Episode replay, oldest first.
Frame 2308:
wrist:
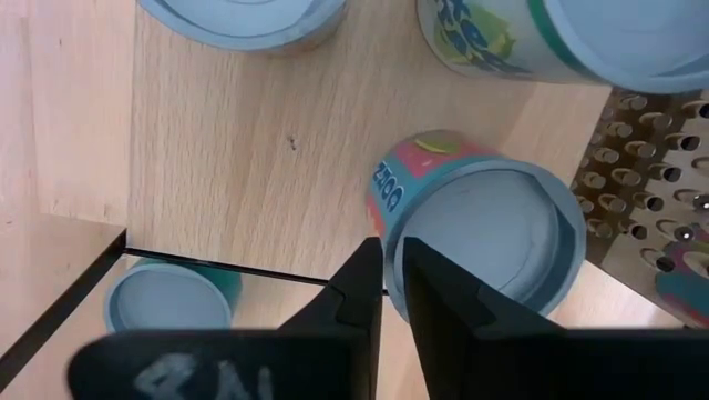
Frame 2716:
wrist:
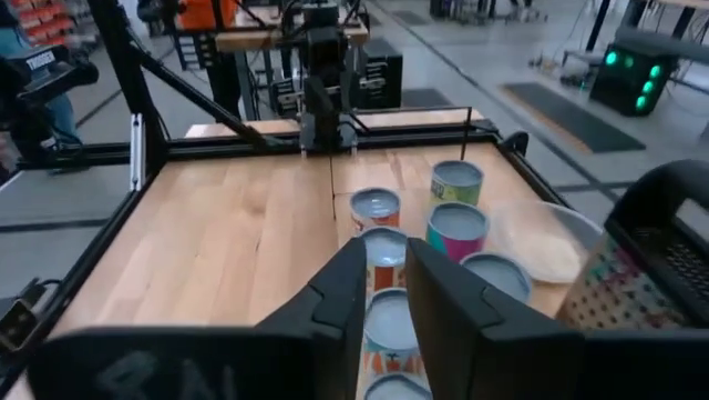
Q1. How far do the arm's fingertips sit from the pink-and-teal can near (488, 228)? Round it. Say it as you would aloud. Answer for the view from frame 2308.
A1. four centimetres

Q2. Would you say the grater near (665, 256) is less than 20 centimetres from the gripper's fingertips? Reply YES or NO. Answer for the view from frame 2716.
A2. NO

